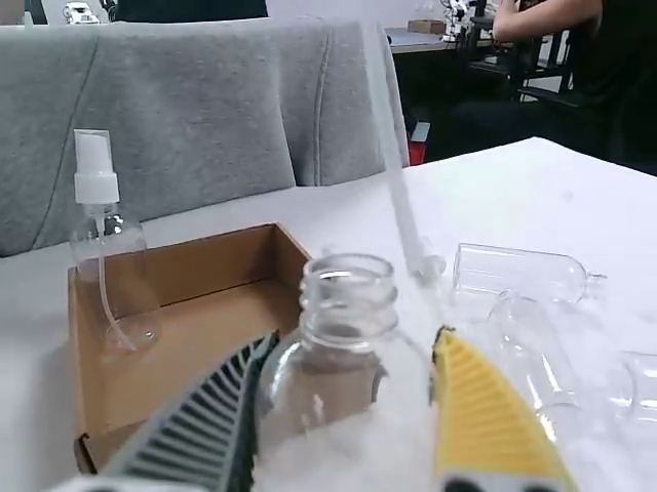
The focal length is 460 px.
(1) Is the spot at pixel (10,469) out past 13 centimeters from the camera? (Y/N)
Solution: Y
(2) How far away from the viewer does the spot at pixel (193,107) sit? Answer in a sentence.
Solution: It's roughly 47.0 centimeters from the lens.
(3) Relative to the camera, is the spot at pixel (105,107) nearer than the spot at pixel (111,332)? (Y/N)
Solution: N
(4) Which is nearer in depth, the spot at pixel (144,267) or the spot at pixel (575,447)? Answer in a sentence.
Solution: It looks like the spot at pixel (575,447) is nearer.
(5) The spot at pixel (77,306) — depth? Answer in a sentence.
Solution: It's 32.0 centimeters away.
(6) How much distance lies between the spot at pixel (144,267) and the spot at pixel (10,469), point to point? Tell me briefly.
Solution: Straight line: 14.6 centimeters.
